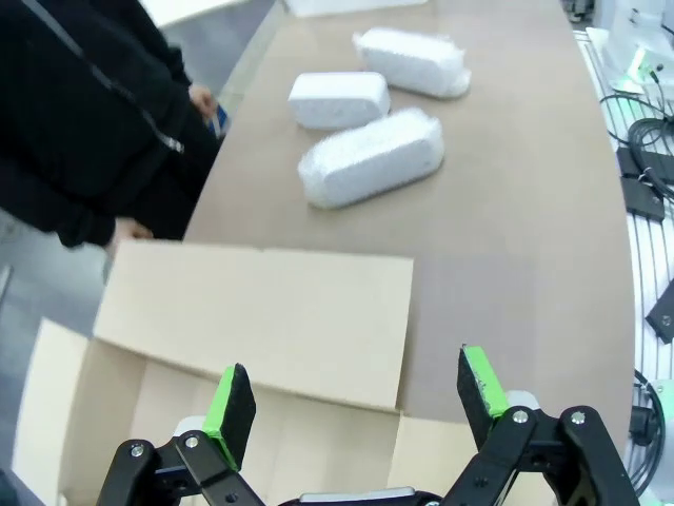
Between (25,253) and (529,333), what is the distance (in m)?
3.10

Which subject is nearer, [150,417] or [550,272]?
[550,272]

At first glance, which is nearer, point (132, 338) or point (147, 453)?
point (147, 453)

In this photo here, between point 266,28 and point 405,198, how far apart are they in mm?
2622

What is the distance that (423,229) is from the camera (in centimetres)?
44.0

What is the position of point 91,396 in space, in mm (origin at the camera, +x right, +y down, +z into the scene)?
(-290, 165, 365)

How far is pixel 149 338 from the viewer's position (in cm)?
34.5

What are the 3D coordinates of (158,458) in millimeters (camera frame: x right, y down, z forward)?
(-52, 59, 93)

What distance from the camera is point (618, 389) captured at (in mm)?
307

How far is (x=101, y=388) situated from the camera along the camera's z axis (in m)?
0.38

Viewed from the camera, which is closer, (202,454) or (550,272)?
(202,454)

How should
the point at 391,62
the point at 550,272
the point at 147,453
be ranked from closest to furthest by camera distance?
the point at 147,453
the point at 550,272
the point at 391,62

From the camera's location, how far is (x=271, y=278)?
333 mm

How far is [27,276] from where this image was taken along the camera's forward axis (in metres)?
2.06

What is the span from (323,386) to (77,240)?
57.7 cm

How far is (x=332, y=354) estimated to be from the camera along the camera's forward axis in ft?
0.96

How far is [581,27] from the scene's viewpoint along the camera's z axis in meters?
1.67

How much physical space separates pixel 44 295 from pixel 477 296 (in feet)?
8.30

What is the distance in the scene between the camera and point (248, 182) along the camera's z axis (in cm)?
54.2

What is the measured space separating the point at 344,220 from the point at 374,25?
42.9cm

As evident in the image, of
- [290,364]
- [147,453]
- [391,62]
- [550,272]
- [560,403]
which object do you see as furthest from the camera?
[391,62]

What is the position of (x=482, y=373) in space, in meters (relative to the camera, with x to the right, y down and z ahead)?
(0.048, 0.038, 0.115)

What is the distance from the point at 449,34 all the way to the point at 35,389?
843 millimetres
